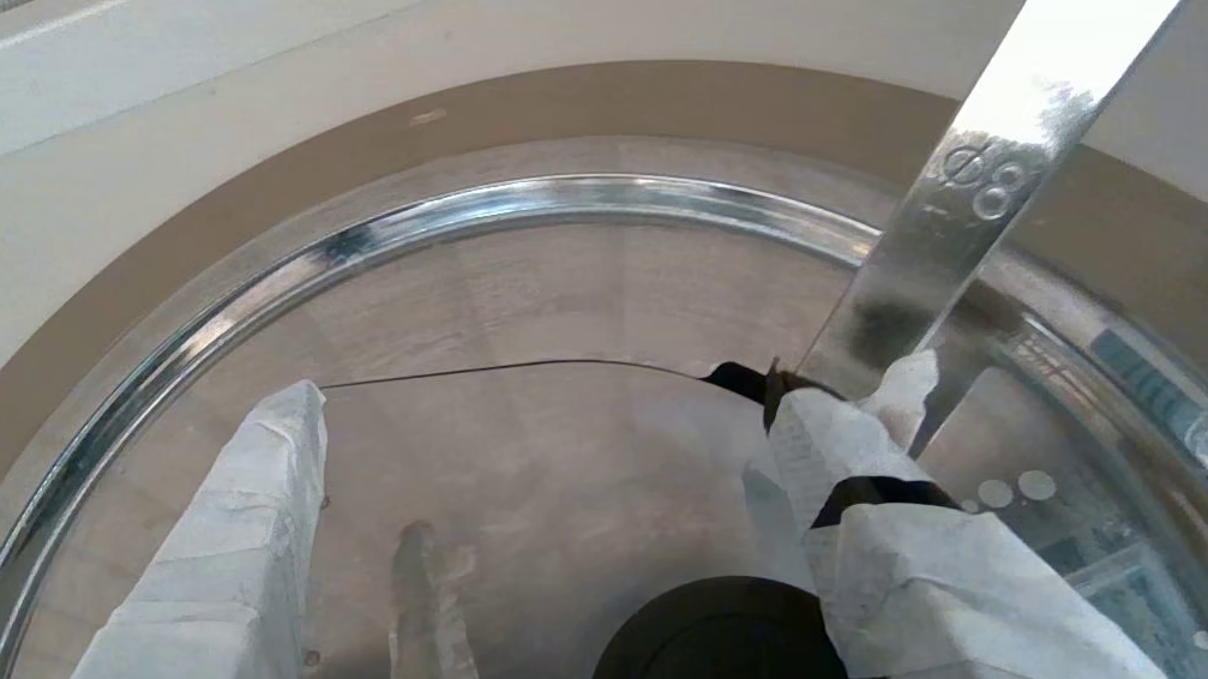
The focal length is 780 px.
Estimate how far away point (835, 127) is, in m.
0.179
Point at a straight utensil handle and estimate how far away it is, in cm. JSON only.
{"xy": [1074, 43], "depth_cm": 8.8}
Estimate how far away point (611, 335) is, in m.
0.170
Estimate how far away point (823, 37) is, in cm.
19.3
